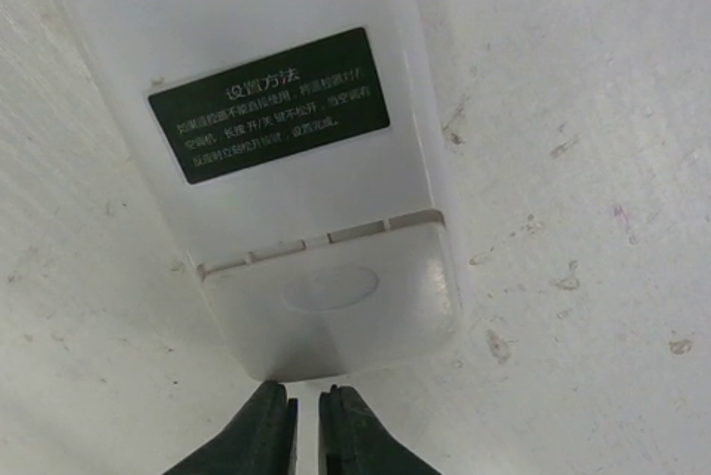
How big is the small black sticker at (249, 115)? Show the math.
Actual span ≈ 3.7 cm
Endpoints: (168, 140), (377, 76)
Span in the image = √((377 − 168)² + (140 − 76)²) = 219 px
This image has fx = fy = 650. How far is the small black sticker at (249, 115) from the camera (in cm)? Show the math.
Depth = focal length × actual span / span in the image = 650 × 3.7 / 219 = 11.0 cm
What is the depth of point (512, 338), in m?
0.158
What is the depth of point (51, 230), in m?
0.142
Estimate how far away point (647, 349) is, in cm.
15.9
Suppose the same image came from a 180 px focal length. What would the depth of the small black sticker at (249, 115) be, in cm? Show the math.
Depth = focal length × actual span / span in the image = 180 × 3.7 / 219 = 3.0 cm
